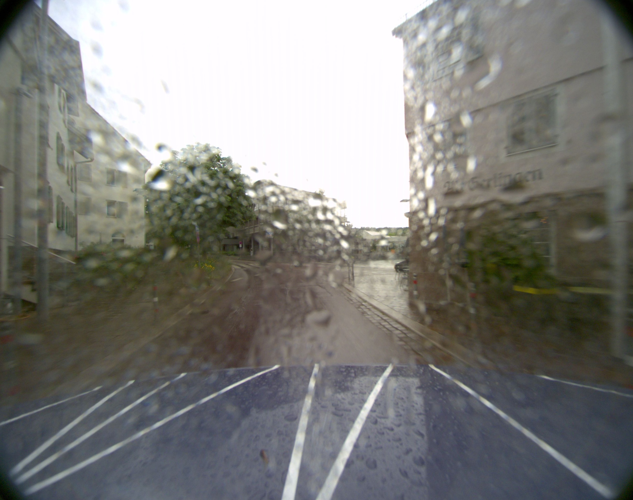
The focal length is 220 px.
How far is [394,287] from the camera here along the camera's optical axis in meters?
9.77

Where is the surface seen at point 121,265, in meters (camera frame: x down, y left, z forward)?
(0.54, 7.85, 8.88)

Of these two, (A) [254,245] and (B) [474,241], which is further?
(A) [254,245]

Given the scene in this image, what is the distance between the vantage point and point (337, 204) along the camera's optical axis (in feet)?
176

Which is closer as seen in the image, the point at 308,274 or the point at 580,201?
the point at 580,201

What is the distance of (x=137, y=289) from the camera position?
9420mm

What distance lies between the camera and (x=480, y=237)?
5102mm

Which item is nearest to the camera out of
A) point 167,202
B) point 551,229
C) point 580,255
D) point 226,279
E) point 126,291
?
point 580,255

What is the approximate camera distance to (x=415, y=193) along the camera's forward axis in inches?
259

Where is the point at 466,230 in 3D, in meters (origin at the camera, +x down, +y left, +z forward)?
(-0.57, -3.85, 5.76)

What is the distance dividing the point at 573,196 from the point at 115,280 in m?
12.9

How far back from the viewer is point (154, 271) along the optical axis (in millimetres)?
15747

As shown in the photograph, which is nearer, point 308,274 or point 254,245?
point 308,274

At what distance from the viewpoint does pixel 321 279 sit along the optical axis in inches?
572

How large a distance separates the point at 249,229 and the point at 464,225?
46434 millimetres

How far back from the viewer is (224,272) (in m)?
13.8

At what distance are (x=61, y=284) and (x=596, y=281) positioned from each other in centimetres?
1269

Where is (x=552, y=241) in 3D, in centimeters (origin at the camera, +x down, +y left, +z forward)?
(-24, -513, 487)

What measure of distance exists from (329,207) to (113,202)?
40.3m

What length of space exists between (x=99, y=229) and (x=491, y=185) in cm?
2887

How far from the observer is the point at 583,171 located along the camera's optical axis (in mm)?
4544

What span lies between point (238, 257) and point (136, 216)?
22.9 meters

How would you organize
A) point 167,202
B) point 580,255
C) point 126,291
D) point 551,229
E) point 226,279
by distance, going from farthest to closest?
point 167,202 → point 226,279 → point 126,291 → point 551,229 → point 580,255
